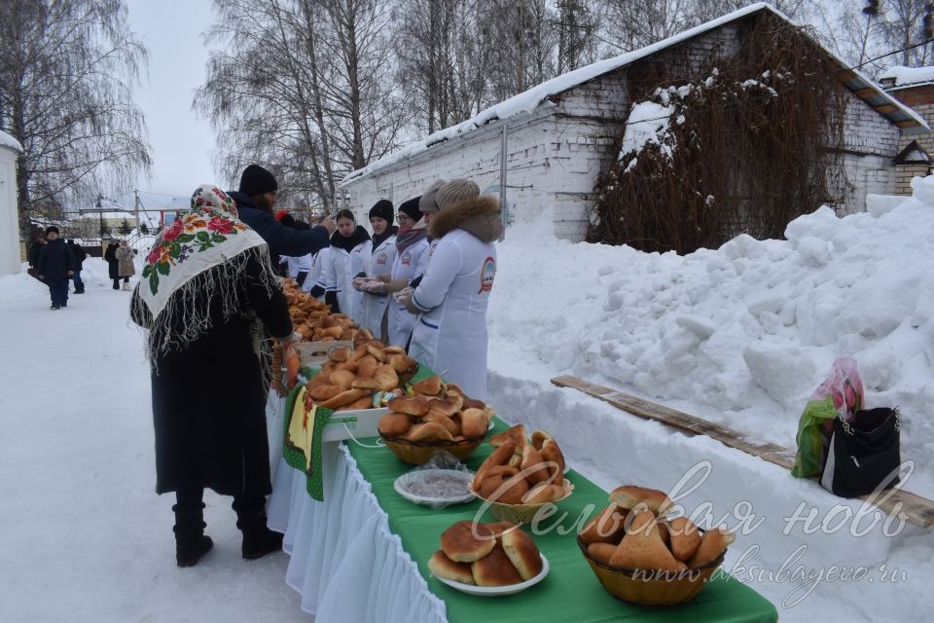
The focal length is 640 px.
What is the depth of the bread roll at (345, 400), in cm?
259.0
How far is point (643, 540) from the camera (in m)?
1.364
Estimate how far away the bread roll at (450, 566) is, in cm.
150.9
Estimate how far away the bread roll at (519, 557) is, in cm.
151.2
